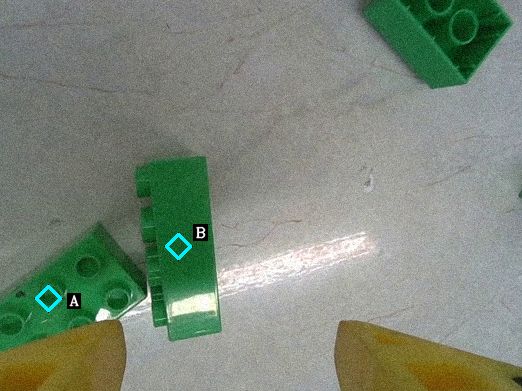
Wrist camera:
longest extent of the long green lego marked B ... 2.5 inches
